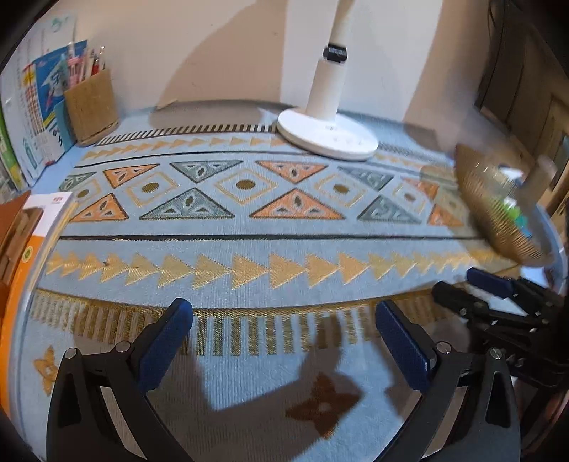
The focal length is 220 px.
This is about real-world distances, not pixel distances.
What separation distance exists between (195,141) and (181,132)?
45 millimetres

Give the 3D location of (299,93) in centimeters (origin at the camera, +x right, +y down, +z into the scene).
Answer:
(3.2, -26.2, 33.6)

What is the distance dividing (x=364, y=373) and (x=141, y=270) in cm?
16.8

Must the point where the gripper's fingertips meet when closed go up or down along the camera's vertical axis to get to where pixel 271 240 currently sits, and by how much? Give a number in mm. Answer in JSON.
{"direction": "up", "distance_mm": 33}

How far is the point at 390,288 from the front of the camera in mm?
154

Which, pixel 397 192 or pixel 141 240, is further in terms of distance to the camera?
pixel 397 192

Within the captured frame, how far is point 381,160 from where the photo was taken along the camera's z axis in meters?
0.287

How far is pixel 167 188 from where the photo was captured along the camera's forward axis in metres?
0.190

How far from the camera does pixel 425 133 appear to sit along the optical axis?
384mm

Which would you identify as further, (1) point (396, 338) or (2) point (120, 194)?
(2) point (120, 194)

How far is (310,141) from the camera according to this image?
9.91 inches

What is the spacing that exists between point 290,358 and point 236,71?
40.7 cm

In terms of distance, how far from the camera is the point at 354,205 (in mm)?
209

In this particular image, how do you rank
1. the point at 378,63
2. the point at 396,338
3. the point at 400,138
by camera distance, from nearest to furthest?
the point at 396,338 → the point at 378,63 → the point at 400,138

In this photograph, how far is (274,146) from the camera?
0.262 meters

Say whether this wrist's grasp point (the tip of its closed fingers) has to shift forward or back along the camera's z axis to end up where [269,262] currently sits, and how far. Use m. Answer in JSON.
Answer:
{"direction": "forward", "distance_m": 0.025}

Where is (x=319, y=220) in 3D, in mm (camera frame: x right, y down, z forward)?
(32, -15, 189)

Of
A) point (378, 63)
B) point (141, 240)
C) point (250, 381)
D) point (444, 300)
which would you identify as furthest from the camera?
point (378, 63)

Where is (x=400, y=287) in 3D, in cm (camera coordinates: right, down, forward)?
(9.6, 4.1, 15.5)

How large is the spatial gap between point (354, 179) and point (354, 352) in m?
0.189

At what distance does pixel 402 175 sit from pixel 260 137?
8.20 inches

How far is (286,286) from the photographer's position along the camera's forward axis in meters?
0.145

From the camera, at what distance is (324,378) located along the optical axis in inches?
4.27

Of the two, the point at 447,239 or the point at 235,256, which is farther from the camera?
the point at 447,239

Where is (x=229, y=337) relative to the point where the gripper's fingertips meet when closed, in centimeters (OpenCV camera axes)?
(-3.1, 2.5, -1.3)

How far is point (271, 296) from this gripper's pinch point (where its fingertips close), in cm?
1.1

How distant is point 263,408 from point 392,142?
432 mm
